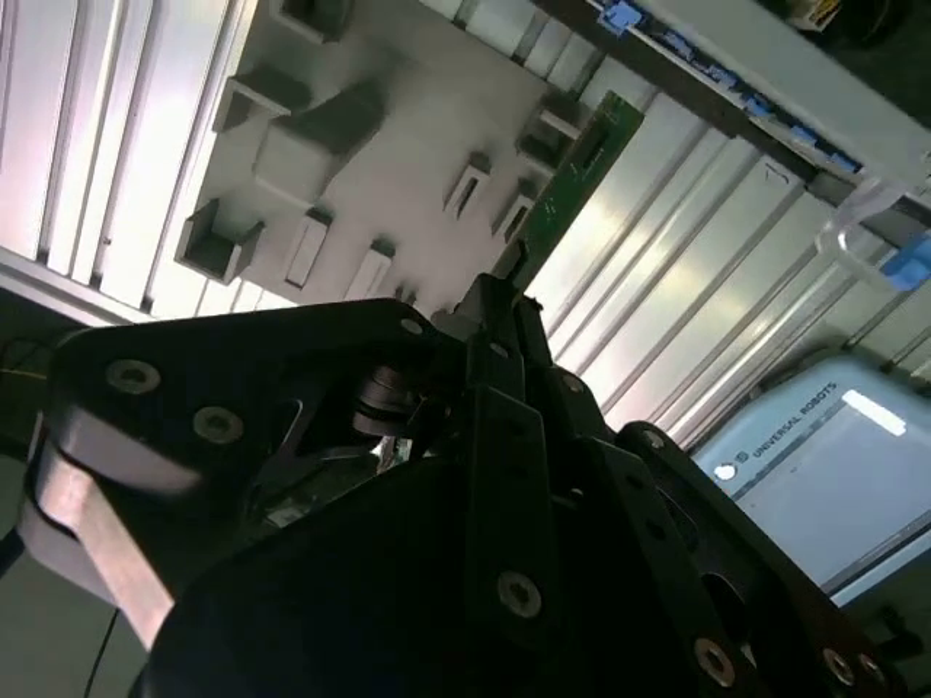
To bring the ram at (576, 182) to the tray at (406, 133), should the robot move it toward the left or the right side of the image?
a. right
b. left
b

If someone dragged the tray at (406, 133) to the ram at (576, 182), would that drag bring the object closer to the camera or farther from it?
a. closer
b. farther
a

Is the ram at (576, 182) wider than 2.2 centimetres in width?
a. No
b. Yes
a

